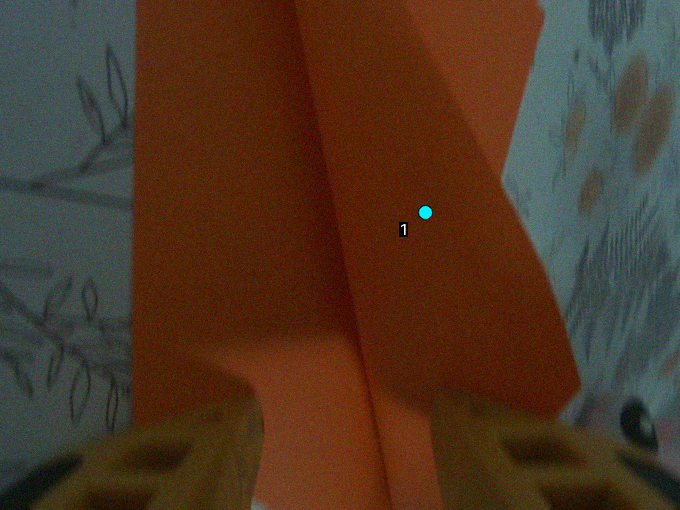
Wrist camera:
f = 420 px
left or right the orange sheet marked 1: right
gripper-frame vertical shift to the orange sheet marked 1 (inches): 2 up
